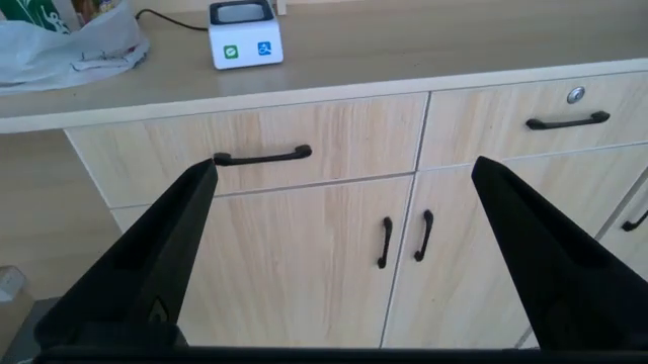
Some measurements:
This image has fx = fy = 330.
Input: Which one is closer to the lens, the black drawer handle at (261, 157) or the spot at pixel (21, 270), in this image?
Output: The black drawer handle at (261, 157).
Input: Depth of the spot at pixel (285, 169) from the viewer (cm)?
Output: 47.4 centimetres.
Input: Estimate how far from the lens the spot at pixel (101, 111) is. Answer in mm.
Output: 373 millimetres.
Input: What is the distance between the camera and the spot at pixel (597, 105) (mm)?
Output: 516 millimetres.
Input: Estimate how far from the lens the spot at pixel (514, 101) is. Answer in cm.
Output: 47.9 centimetres.
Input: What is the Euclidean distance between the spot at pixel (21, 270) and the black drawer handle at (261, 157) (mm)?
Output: 1295 millimetres.
